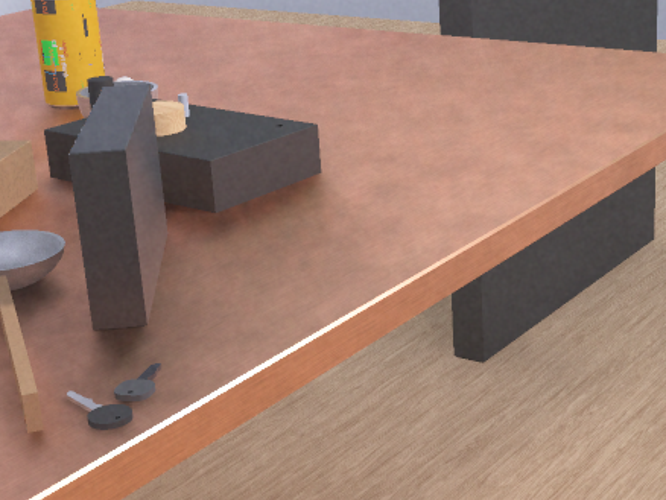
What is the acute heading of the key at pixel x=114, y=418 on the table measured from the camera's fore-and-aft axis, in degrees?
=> 47
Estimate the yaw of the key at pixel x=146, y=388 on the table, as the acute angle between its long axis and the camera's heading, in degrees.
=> 18
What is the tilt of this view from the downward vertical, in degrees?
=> 71
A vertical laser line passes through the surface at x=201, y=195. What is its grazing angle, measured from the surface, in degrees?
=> 0
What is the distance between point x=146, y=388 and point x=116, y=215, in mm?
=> 128
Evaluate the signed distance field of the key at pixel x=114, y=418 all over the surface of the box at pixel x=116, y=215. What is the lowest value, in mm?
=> 97
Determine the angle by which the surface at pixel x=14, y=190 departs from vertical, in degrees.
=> 0
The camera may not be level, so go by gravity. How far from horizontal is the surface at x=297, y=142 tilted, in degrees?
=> 89
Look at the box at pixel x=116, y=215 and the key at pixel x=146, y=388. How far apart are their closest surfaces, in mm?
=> 69
